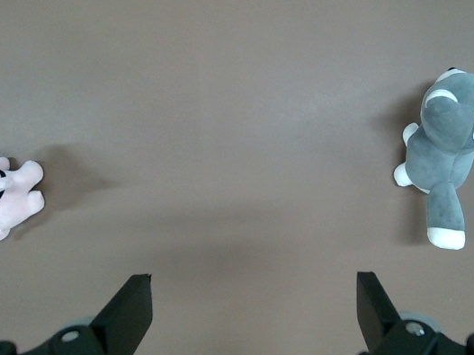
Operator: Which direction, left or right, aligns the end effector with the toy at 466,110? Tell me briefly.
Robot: The toy at 466,110? right.
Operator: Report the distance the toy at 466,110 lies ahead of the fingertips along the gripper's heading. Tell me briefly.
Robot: 315 millimeters in the pointing direction.
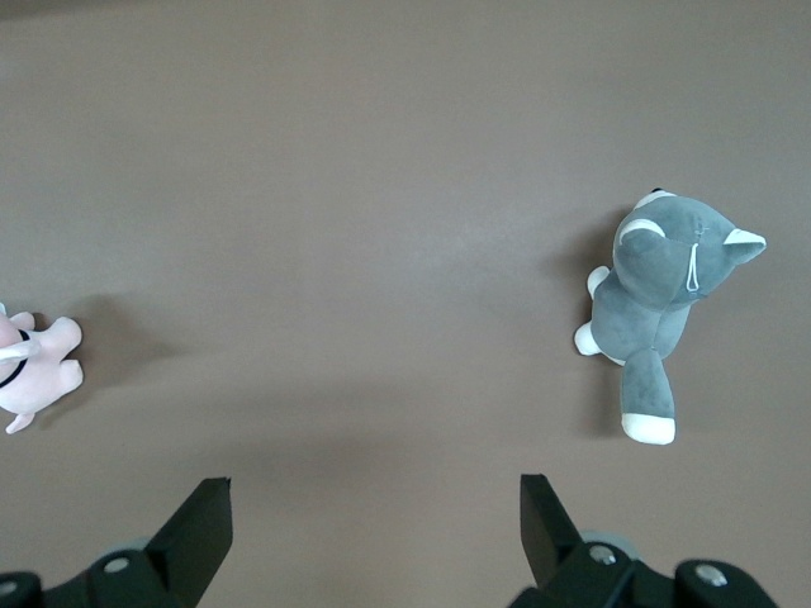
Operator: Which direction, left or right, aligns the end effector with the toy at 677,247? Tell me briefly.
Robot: The toy at 677,247? right.
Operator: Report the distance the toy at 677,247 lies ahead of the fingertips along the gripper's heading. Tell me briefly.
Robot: 316 millimeters in the pointing direction.
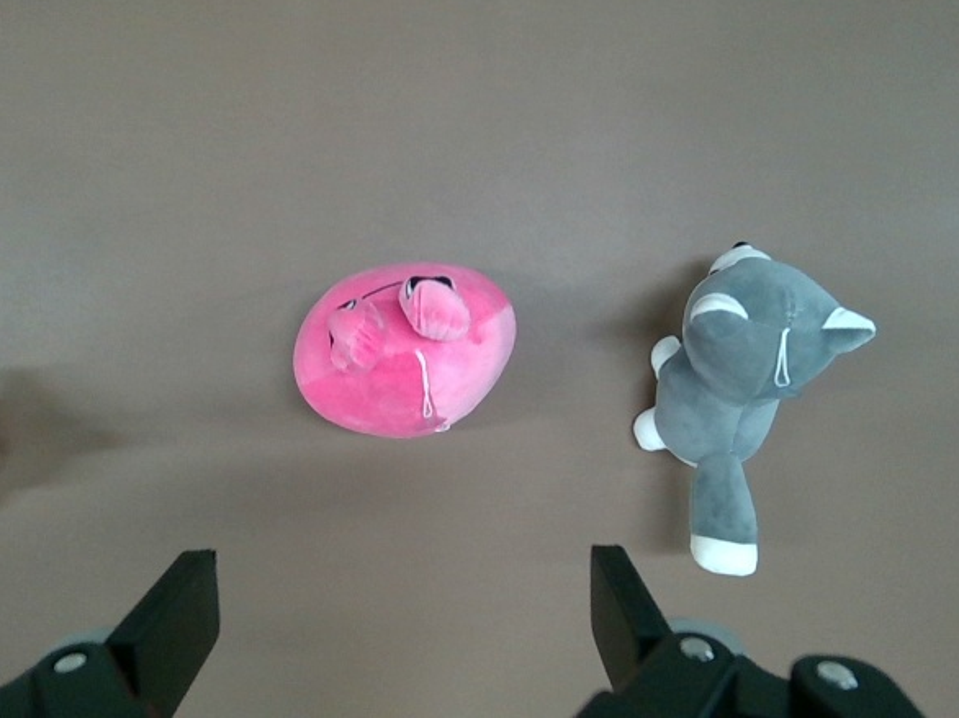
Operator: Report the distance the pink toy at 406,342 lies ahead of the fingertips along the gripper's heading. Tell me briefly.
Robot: 301 millimeters in the pointing direction.
